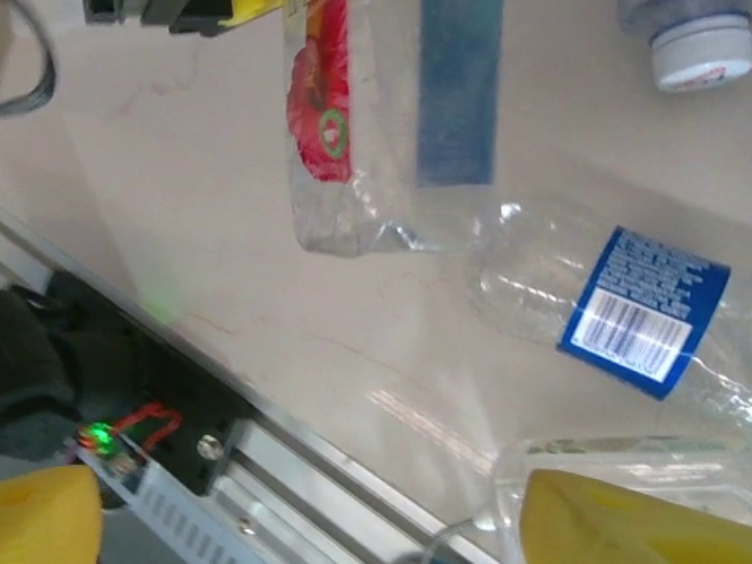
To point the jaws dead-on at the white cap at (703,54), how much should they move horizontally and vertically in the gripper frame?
Shift 14.4 centimetres to the right and 4.4 centimetres up.
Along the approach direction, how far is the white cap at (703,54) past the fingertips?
17.0 centimetres or so.
